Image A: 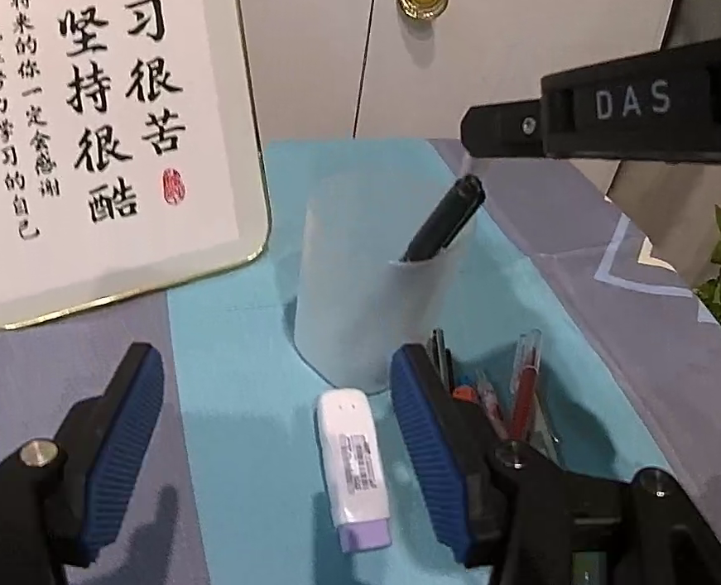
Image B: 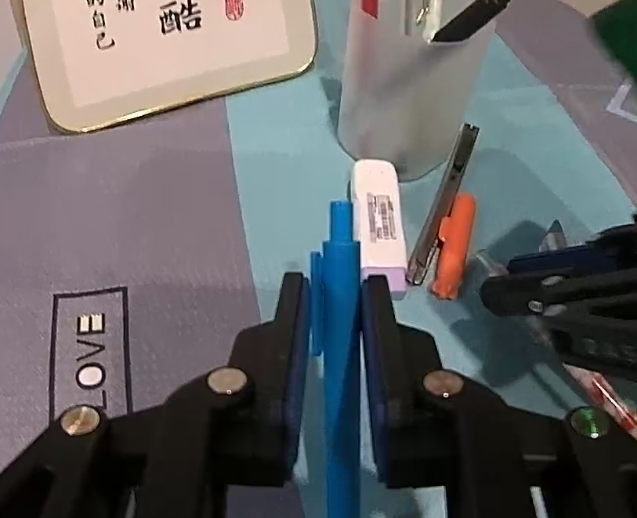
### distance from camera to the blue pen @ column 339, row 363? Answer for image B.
about 0.125 m

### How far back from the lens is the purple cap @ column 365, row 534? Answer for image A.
about 0.199 m

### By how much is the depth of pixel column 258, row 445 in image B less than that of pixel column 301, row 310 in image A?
0.178 m

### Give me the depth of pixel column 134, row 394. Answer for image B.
about 0.193 m

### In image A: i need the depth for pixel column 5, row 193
about 0.215 m

